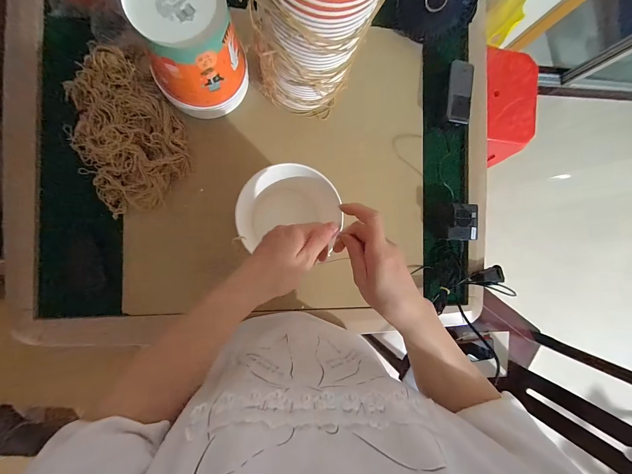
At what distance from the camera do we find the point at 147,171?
19.30 inches

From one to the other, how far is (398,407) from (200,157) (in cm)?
50.0

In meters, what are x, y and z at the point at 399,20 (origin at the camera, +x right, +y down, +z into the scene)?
(0.180, -0.466, 0.596)

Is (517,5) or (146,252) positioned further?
(517,5)

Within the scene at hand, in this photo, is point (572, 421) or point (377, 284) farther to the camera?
point (572, 421)

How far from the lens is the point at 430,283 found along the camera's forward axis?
612mm

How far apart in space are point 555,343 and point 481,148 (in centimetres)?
82.1

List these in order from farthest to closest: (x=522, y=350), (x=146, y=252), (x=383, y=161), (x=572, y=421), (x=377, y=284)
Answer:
(x=522, y=350) → (x=572, y=421) → (x=383, y=161) → (x=146, y=252) → (x=377, y=284)

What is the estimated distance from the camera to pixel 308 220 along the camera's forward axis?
0.534 metres

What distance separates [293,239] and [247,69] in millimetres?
405

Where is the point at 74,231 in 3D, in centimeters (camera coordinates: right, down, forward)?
(-44.6, -1.0, 51.2)

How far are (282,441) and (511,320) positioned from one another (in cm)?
109.9

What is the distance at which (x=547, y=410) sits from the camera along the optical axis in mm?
914

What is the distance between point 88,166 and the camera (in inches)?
19.66

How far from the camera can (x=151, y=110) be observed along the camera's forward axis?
49.5cm

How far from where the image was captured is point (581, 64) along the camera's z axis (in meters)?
1.638

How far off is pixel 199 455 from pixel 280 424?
0.207 ft

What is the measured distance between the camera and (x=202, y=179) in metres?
0.525

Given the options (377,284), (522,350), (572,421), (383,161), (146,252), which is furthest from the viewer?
(522,350)

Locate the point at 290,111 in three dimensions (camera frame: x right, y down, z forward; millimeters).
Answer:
(-52, -260, 573)

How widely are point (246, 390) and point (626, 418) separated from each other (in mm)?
2559

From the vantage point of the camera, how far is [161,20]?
1.211ft

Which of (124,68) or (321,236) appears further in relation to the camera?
(124,68)
